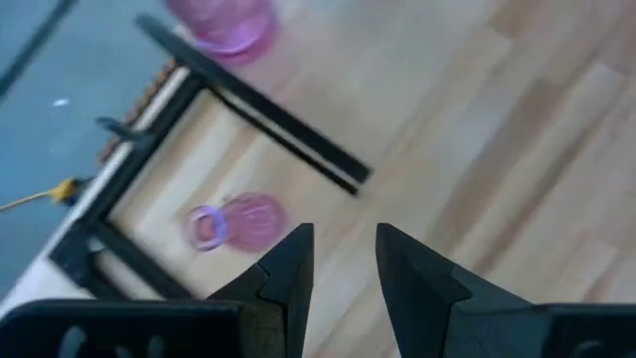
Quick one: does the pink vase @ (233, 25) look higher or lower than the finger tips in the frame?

higher

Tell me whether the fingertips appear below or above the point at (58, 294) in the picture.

above

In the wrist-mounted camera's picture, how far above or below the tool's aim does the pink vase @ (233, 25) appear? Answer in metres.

up 0.080

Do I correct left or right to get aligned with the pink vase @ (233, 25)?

left

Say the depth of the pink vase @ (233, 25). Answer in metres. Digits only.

0.208

